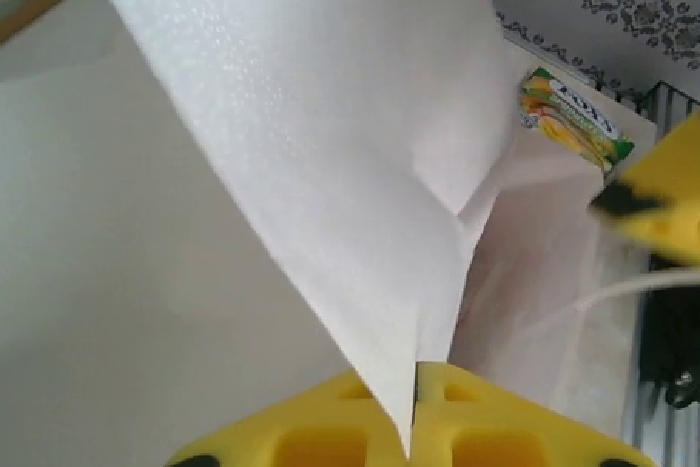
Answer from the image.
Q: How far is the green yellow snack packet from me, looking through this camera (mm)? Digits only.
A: 639
